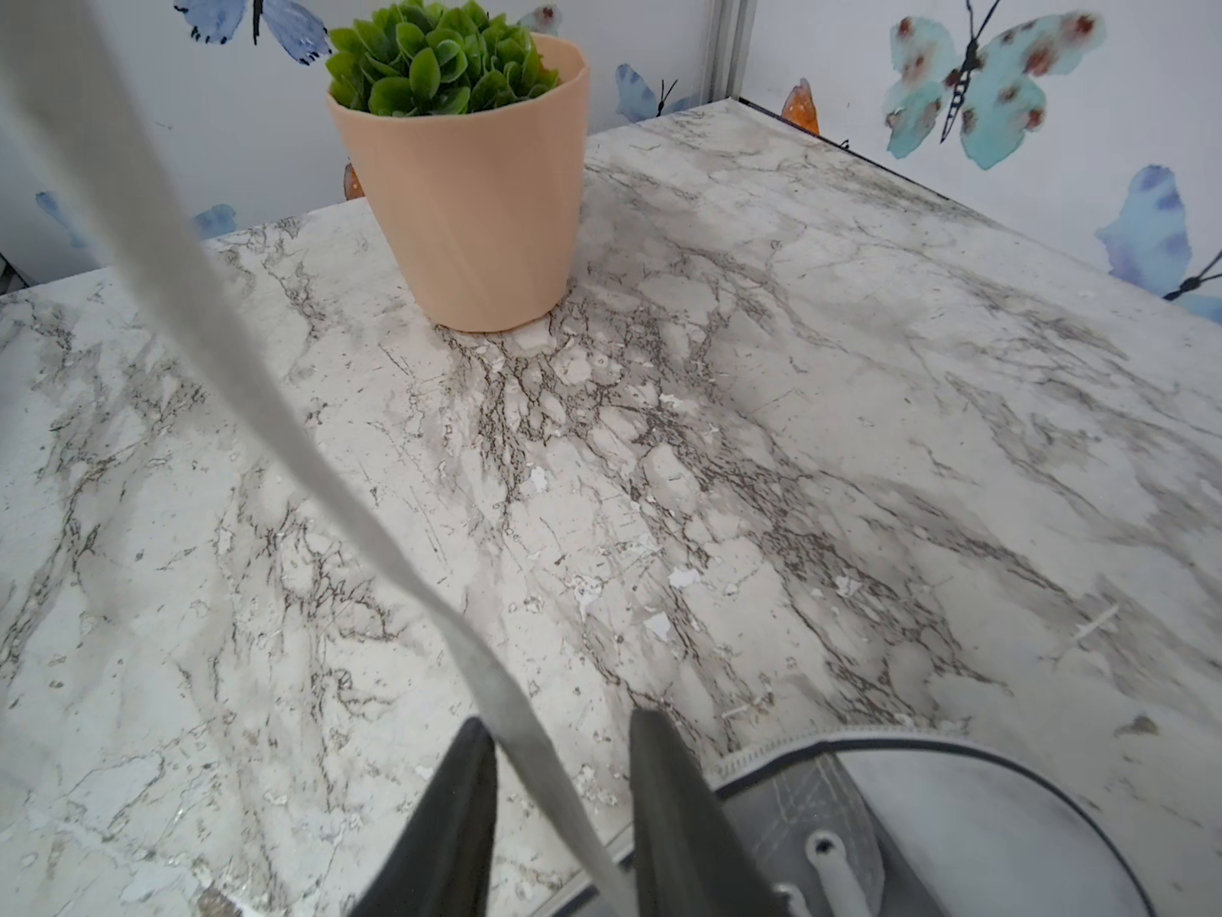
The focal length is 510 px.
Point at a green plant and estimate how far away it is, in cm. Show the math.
Location: (422, 59)
Opposite edges: (327, 62), (538, 52)
Apparent span = √((538 - 327)² + (62 - 52)²) = 211 px
Actual span ≈ 11.0 cm
Distance = focal length × actual span / apparent span = 510 × 11.0 / 211 = 26.6 cm
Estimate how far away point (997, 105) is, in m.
0.387
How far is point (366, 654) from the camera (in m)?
0.207
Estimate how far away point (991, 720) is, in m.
0.180
